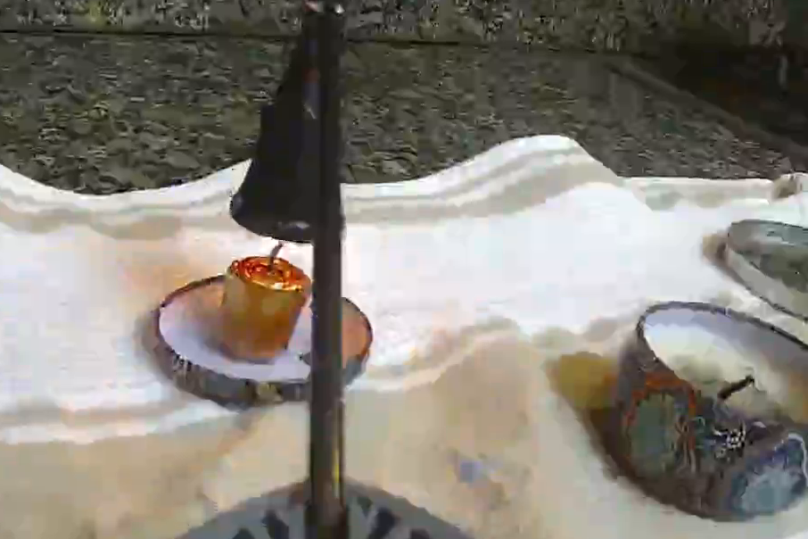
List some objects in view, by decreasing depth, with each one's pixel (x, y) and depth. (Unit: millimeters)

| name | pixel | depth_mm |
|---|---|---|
| small round plate | [183, 337] | 237 |
| small orange candle | [263, 298] | 231 |

